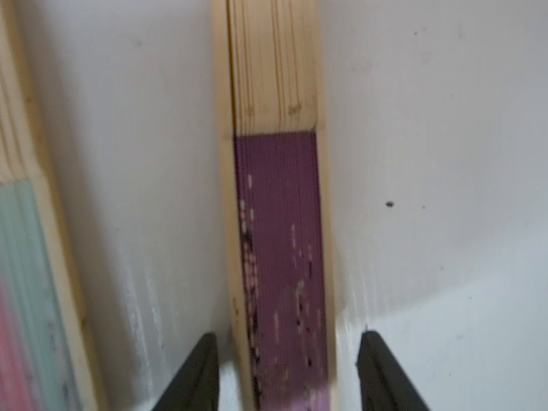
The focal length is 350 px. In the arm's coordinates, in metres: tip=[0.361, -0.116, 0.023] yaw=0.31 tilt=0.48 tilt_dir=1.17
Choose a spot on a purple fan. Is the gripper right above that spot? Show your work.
Purple fan: at (278, 258)
Spot straight below the gripper: (284, 357)
Error right in the picture ≈ -0.003 m
Error up in the picture ≈ 0.028 m
Picture right, in the arm's axes = (cos(yaw), sin(yaw)) = (cos(0.31), sin(0.31)) = (0.952, 0.305)
Picture up, in the arm's axes = (-sin(yaw), cos(yaw)) = (-0.305, 0.952)
Move = error right * picture right + error up * picture up = -0.003 * (0.952, 0.305) + 0.028 * (-0.305, 0.952) = (-0.011, 0.026) m
Target = tip + move = (0.361, -0.116) + (-0.011, 0.026) = (0.350, -0.090) m
Length of the move = sqrt((-0.011)^2 + 0.026^2) = 0.028 m
Lined up (within 0.02 m)? 0.028 >= 0.02, so no
